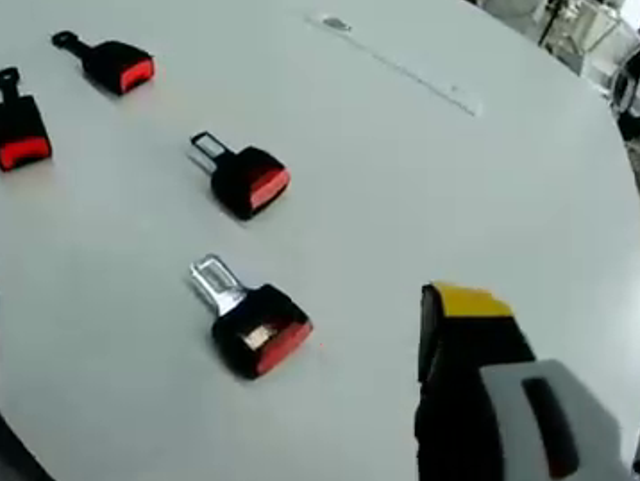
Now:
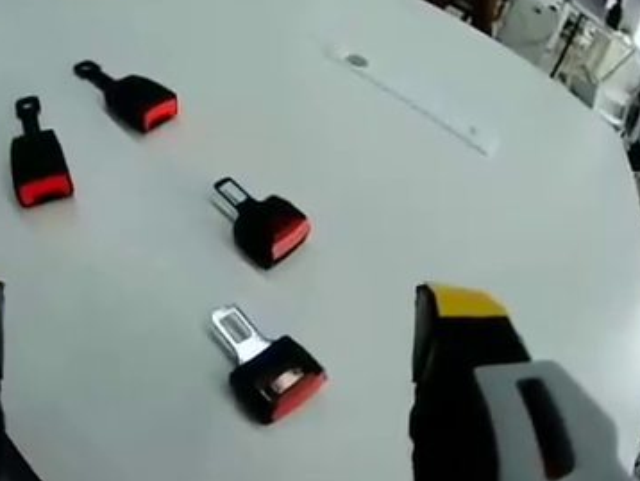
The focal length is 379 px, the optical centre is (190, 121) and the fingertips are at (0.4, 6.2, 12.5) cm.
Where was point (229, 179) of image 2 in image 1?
[206, 133]
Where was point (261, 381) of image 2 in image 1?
[245, 332]
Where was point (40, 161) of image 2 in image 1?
[18, 126]
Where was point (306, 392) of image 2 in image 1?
[291, 343]
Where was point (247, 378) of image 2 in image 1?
[229, 329]
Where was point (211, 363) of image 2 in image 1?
[193, 316]
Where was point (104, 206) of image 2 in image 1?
[83, 166]
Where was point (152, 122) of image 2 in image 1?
[129, 84]
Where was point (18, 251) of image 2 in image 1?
out of view
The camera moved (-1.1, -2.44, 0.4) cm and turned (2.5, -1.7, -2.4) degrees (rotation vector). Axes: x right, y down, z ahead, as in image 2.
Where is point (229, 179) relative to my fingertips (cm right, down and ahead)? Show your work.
Match in image 1: (206, 133)
Lens distortion: small
Without the rotation = (206, 133) rotated by (-2.5, 1.7, 2.4) degrees = (216, 151)
Shift in y = 151 - 179 = -28 px
Pixels from centre = 151 - 121 = 30 px
Depth = (focal length * move down - pixels from centre * move ahead) / shift = (379 * (-2.44) - 30 * 0.4) / (-28) = (-924.76 - 12) / (-28) = -936.76 / (-28) = 33.5 cm
Right of the camera = (x - centre x) * depth / focal length = (229 - 190) * 33.5 / 379 = 3.4 cm
Down from the camera = (y - centre y) * depth / focal length = (179 - 121) * 33.5 / 379 = 5.1 cm
From the fingertips = (right, down, depth) - fingertips = (3.4, 5.1, 33.5) - (0.4, 6.2, 12.5) = (3.0, -1.1, 21.0) cm
Between the fingers? no
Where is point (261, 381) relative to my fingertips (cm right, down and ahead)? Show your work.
Match in image 1: (245, 332)
Lens distortion: too large to triangulate
Estimated depth ~ 18.2 cm
Right of the camera ~ 4.2 cm
Down from the camera ~ 15.3 cm
From the fingertips = (right, down, depth) - fingertips = (4.2, 15.3, 18.2) - (0.4, 6.2, 12.5) = (3.8, 9.1, 5.7) cm
Between the fingers? no
